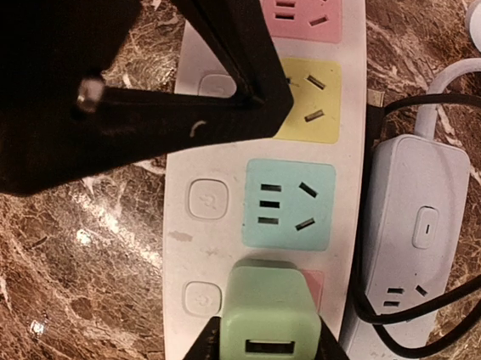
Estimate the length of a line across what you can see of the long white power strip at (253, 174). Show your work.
Physical size ≈ 7.5 cm
Endpoints: (167, 171), (360, 179)
Size in pixels = √((360 − 167)² + (179 − 171)²) = 193 px
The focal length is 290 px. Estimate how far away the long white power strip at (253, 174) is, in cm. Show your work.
Depth = focal length × physical size ÷ size in pixels = 290 × 7.5 ÷ 193 = 11.3 cm
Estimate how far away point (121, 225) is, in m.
0.141
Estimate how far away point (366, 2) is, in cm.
13.6
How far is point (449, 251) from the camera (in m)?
0.112
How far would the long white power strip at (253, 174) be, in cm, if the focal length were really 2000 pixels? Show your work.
Depth = focal length × physical size ÷ size in pixels = 2000 × 7.5 ÷ 193 = 77.7 cm
